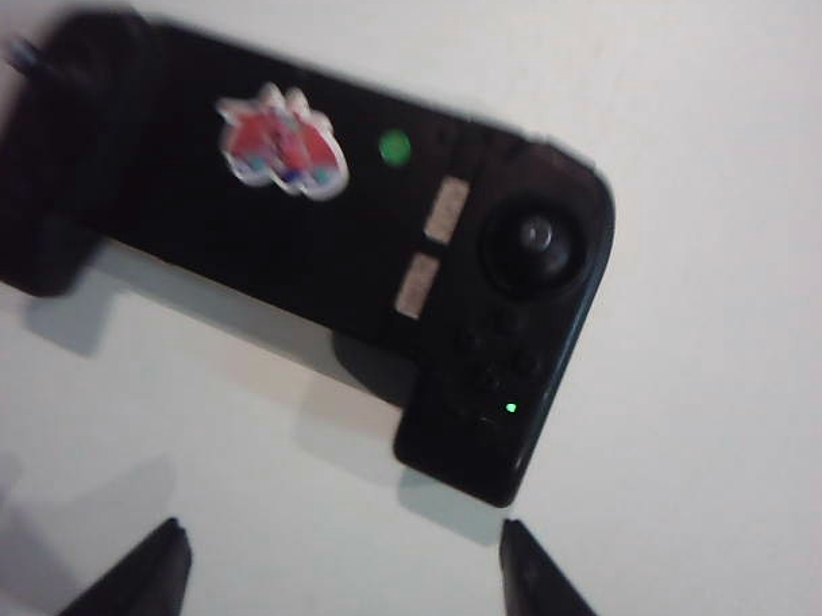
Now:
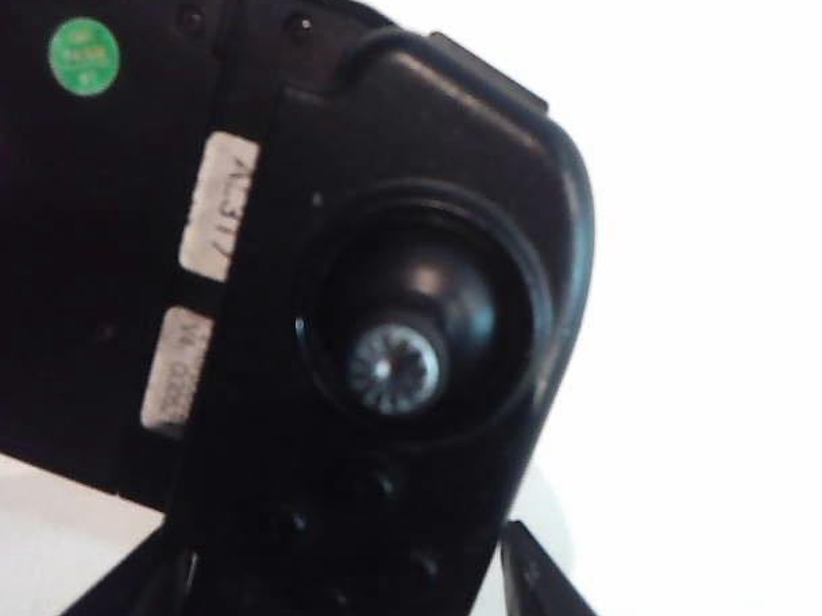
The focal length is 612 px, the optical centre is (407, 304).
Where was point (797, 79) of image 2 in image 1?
[729, 166]
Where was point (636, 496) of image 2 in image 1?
[644, 401]
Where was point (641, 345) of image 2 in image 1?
[648, 303]
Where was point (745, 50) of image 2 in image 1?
[703, 151]
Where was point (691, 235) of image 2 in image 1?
[676, 243]
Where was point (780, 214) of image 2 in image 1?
[724, 234]
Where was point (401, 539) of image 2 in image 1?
[521, 330]
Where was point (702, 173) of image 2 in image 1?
[682, 210]
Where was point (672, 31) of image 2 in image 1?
[666, 140]
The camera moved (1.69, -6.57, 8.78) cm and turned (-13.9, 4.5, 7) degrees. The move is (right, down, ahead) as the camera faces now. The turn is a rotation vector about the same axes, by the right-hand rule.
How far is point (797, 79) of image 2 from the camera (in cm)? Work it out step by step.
Match in image 1: (729, 166)
Lens distortion: small
Corrected for the turn = (729, 166) rotated by (13.9, -4.5, -7) degrees = (668, -33)
Disparity in x = 668 - 797 = -129 px
Pixels from centre = 668 - 407 = 261 px
Depth = (focal length * move right - pixels from centre * move ahead) / disparity = (612 * 1.69 - 261 * 8.78) / (-129) = (1034.28 - 2291.58) / (-129) = -1257.3 / (-129) = 9.7 cm
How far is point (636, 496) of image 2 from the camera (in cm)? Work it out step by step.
Match in image 1: (644, 401)
Lens distortion: small
Corrected for the turn = (644, 401) rotated by (13.9, -4.5, -7) degrees = (590, 225)
Disparity in y = 225 - 496 = -271 px
Pixels from centre = 225 - 304 = -79 px
Depth = (focal length * move down - pixels from centre * move ahead) / disparity = (612 * (-6.57) - (-79) * 8.78) / (-271) = (-4020.84 - (-693.62)) / (-271) = -3327.22 / (-271) = 12.3 cm
